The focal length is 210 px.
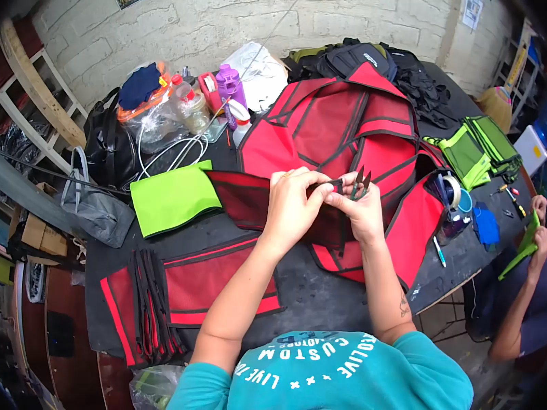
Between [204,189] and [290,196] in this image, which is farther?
[204,189]

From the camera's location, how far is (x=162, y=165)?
0.655m

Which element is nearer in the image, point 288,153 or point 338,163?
point 338,163

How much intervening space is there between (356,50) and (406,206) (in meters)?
0.543

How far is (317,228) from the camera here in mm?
460

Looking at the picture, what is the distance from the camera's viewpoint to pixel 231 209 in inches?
18.61

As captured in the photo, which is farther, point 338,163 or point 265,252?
point 338,163

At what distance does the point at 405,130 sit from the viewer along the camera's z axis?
410mm

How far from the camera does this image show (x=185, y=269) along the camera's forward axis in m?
0.479

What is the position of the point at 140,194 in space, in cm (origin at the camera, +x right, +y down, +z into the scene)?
(-37.3, -2.8, 50.7)

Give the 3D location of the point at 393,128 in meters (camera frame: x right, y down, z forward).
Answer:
(0.289, -0.182, 0.420)

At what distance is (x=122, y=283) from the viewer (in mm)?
421

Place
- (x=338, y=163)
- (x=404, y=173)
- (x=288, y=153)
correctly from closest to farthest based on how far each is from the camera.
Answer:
1. (x=404, y=173)
2. (x=338, y=163)
3. (x=288, y=153)

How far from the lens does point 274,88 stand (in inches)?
26.59

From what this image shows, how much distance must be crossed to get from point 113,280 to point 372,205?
2.082 ft

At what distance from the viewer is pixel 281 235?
26.1 cm

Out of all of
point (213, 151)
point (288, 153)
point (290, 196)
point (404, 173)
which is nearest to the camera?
point (290, 196)

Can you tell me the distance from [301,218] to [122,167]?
591 mm

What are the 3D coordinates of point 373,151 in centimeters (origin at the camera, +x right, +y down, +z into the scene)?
(25.6, -13.6, 48.4)

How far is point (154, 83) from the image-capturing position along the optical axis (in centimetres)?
49.1

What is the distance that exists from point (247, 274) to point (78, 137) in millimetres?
987

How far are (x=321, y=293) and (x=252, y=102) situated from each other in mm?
648

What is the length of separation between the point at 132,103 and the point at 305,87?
53.5 centimetres
